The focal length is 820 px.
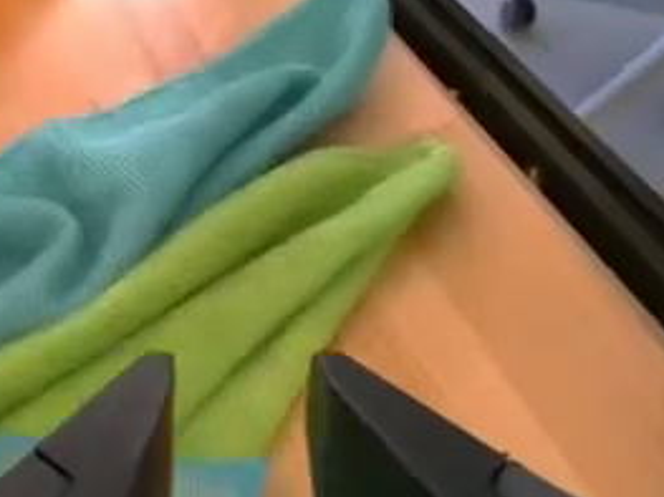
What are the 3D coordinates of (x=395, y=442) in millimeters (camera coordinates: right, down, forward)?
(6, 19, 80)

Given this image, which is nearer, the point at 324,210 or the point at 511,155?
the point at 324,210

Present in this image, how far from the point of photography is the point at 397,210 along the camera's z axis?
26.2cm

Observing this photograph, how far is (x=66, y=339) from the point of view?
21.7 cm

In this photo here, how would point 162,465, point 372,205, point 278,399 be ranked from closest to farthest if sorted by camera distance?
point 162,465 → point 278,399 → point 372,205

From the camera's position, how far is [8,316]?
0.718 feet

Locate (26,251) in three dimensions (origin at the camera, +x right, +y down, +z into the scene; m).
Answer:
(-0.093, 0.001, 0.238)

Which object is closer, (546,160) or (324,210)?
(324,210)

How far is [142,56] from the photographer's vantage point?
0.331 metres

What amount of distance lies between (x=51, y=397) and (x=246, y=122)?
0.374ft

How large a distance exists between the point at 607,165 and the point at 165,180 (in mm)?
145

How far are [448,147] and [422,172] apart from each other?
1.8cm

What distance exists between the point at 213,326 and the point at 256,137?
0.073 m

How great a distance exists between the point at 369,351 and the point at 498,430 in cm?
4.1

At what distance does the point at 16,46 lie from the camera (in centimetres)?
33.5

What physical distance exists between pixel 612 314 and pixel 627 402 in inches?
1.14

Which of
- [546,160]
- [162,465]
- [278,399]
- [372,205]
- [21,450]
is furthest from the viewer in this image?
[546,160]

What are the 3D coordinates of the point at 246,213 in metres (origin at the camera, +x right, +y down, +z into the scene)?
(-0.027, -0.011, 0.250)

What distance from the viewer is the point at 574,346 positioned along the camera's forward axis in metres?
0.252

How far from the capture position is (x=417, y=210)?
26.9cm

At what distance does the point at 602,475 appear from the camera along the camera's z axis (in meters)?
0.229

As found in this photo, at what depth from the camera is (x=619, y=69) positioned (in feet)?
4.942
